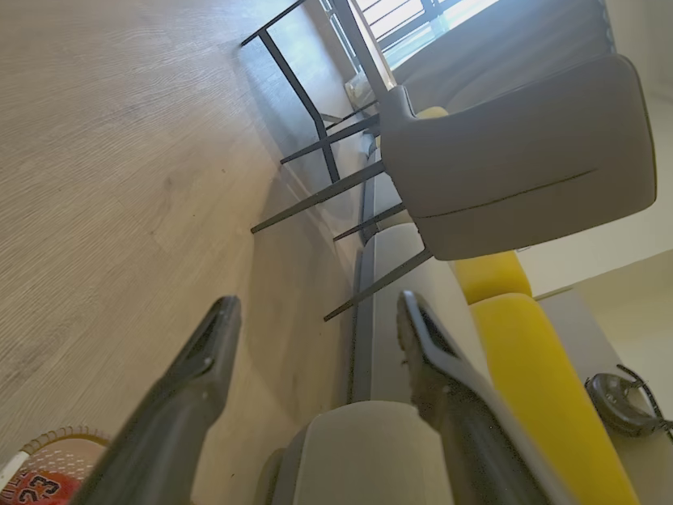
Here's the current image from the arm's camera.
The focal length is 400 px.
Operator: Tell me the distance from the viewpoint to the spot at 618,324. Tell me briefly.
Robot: The estimated depth of the spot at 618,324 from the camera is 238.1 cm.
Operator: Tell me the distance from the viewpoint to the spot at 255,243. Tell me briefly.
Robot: The estimated depth of the spot at 255,243 from the camera is 108.6 cm.
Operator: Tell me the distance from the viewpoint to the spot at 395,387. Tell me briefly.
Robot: The estimated depth of the spot at 395,387 from the camera is 107.6 cm.
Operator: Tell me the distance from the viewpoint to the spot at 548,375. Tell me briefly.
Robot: The estimated depth of the spot at 548,375 from the camera is 159.9 cm.
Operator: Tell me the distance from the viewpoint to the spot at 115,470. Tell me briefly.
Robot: The estimated depth of the spot at 115,470 from the camera is 5.9 cm.
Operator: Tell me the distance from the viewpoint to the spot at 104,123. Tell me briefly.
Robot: The estimated depth of the spot at 104,123 from the camera is 77.5 cm.
